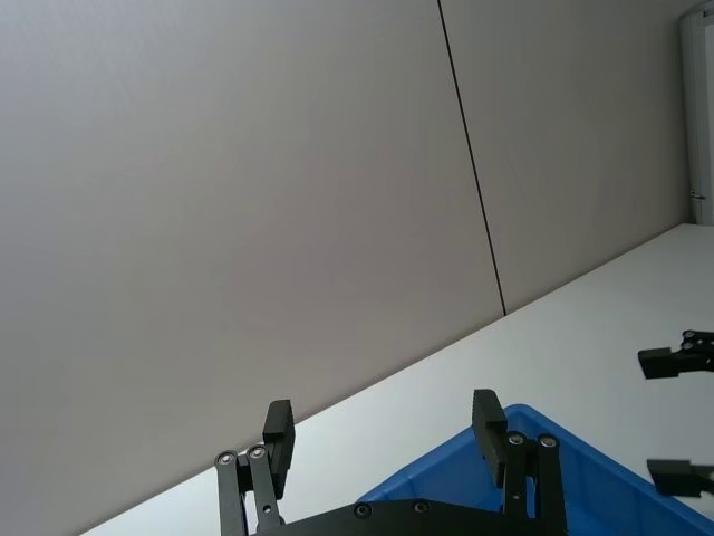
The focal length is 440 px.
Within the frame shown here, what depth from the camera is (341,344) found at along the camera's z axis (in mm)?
579

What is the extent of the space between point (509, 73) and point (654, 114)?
30.3cm

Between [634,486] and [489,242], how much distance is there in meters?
0.397

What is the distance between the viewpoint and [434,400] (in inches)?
21.32

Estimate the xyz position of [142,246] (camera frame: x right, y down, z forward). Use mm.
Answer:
(-232, -16, 470)

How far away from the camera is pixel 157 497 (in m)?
0.506

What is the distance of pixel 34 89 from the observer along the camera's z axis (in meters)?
0.415

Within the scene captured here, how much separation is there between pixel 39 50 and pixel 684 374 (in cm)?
72.5

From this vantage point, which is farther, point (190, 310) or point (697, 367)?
point (190, 310)

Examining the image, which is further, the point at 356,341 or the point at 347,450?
the point at 356,341

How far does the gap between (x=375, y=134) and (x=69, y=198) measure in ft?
1.130

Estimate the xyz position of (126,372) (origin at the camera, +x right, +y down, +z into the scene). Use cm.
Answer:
(-25.2, 12.1, 47.4)

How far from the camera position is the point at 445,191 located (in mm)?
601

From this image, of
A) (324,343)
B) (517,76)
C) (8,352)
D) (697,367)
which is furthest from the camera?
(517,76)

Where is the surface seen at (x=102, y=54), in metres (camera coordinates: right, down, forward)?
(-0.254, -0.205, 0.430)

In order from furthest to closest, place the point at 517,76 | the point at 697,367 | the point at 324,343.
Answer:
the point at 517,76
the point at 324,343
the point at 697,367

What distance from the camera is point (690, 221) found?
796 millimetres

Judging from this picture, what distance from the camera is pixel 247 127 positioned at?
492mm

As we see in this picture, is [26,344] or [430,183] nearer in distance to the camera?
[26,344]

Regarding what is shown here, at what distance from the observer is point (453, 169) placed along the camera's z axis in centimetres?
60.0

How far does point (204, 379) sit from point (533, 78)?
1.954 feet

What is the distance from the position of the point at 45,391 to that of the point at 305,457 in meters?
0.282

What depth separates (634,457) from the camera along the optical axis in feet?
1.270
